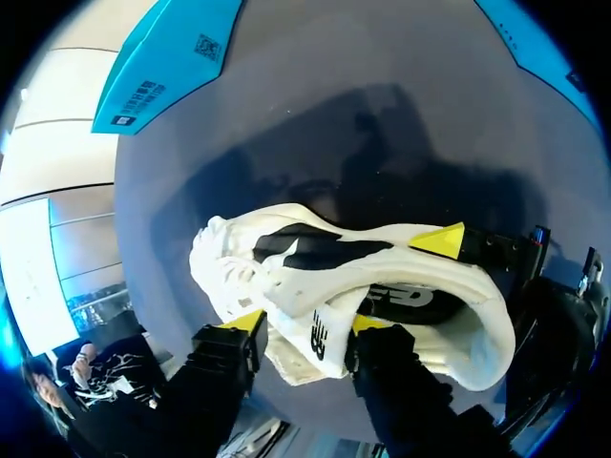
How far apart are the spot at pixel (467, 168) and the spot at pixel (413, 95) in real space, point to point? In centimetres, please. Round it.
Roughly 8 cm in a straight line.
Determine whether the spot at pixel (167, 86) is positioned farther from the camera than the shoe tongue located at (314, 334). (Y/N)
Y
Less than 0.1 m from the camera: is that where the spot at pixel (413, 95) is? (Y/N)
N
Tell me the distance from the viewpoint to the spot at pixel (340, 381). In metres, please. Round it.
It's 0.22 m away.
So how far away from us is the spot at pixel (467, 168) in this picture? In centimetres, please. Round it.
Maybe 13 cm.
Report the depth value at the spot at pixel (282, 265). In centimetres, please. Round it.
I'd estimate 11 cm.
